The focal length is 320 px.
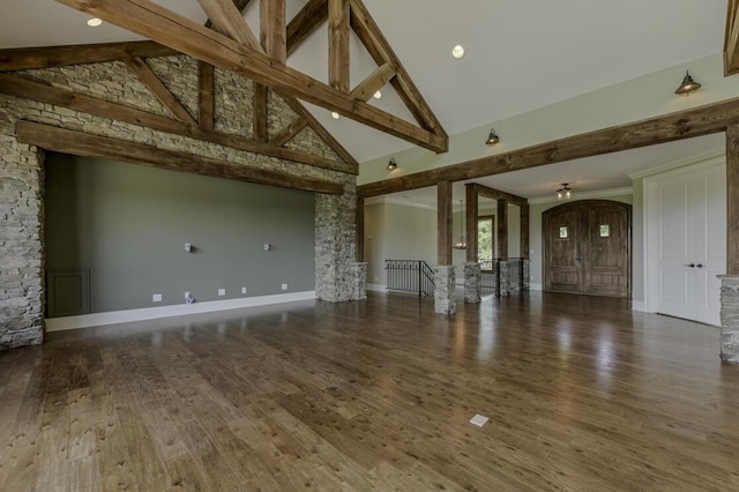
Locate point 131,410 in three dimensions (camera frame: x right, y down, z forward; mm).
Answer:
(-1949, 1345, 2648)

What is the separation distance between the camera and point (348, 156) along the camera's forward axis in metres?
8.34

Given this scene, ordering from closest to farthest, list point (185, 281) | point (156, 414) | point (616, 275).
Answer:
1. point (156, 414)
2. point (185, 281)
3. point (616, 275)

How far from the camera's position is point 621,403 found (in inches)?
108

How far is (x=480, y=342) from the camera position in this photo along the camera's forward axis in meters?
4.55

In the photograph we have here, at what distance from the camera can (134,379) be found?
10.8 feet

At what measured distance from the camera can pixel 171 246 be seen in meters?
6.30

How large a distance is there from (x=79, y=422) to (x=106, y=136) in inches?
172

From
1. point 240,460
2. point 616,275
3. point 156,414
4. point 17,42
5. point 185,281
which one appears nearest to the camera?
point 240,460

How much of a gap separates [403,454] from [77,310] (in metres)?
6.01

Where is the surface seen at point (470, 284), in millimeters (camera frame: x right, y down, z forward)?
(2401, 919, 7699)

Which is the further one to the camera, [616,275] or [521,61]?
[616,275]

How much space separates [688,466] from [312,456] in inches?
90.9

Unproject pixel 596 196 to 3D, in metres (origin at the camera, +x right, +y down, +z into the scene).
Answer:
(6.44, -1.39, 9.20)

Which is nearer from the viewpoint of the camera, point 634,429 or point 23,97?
point 634,429

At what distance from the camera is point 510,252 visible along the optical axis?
11.1 metres

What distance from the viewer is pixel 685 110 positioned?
156 inches

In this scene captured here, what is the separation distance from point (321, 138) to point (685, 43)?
21.0 feet

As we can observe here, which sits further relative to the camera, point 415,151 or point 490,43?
point 415,151

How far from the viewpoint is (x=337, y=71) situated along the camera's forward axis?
441 centimetres

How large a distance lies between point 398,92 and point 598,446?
5.53 meters

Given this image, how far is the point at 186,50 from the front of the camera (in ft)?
10.3

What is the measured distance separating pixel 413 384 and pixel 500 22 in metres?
4.70
